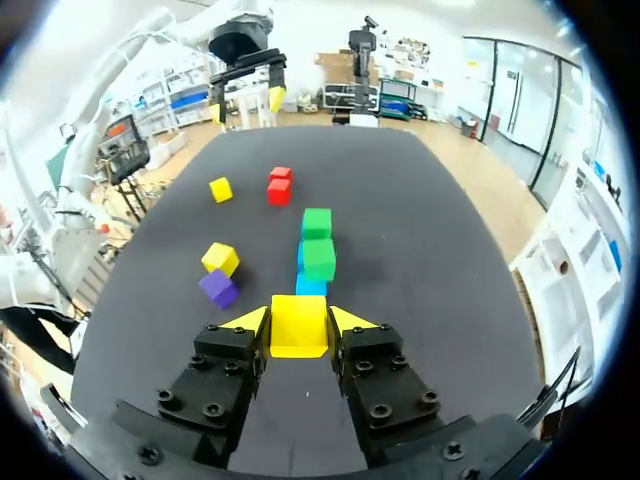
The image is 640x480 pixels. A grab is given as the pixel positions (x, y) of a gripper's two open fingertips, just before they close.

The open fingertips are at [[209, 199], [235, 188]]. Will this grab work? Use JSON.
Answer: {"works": true}

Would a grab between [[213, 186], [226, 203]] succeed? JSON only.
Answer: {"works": true}

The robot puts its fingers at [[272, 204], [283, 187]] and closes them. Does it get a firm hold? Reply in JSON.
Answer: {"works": true}

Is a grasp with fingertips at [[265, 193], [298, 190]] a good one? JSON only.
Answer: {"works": true}

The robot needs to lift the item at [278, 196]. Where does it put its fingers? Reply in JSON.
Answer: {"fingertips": [[266, 194], [295, 197]]}

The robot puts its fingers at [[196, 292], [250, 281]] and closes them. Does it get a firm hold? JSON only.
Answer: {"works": true}

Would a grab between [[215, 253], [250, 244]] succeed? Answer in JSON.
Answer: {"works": false, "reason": "slips"}

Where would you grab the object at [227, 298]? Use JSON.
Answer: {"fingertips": [[203, 302], [240, 253]]}

